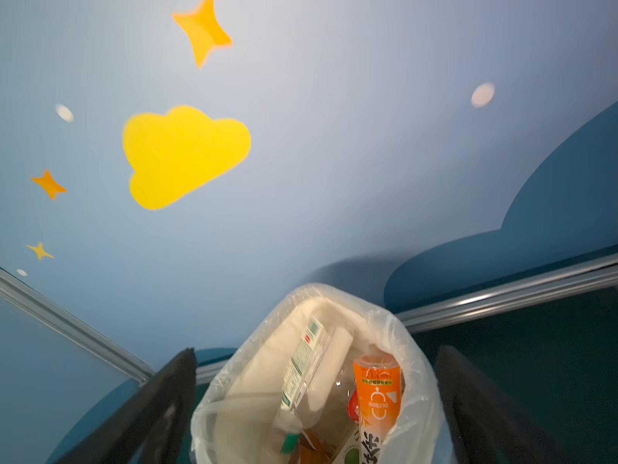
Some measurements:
Q1. I'm trying to figure out if the spot at <16, 155> or the spot at <23, 284> is closer to the camera. Which? Answer in JSON.
A1. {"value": "spot at <16, 155>"}

Q2. I'm trying to figure out if the spot at <395, 225> or the spot at <547, 94> is closer to the camera. Which? Answer in JSON.
A2. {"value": "spot at <547, 94>"}

Q3. I'm trying to figure out if the spot at <537, 179> or the spot at <386, 258> is closer to the camera. Which? Answer in JSON.
A3. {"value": "spot at <537, 179>"}

Q4. What's the camera depth reading for the spot at <71, 157>, in cm? Answer in JSON.
A4. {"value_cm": 42.4}

Q5. Using depth, how far is the spot at <386, 258> from the spot at <16, 155>, in cm? Answer in JSON.
A5. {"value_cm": 66.2}

